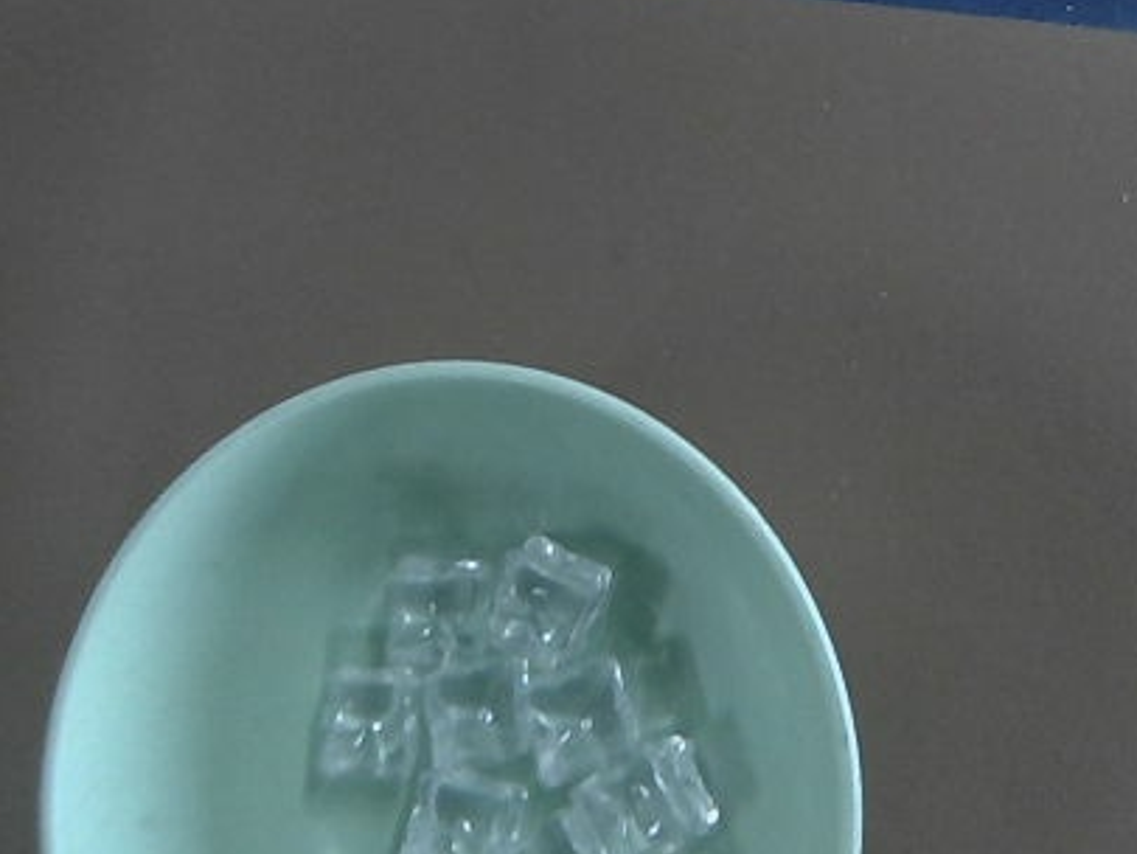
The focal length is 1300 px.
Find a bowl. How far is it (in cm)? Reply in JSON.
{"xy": [192, 846], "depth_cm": 23.7}
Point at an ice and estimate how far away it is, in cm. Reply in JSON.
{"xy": [467, 824], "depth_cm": 24.9}
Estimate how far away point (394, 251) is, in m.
0.287
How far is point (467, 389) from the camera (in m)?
0.220
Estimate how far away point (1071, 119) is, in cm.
26.7
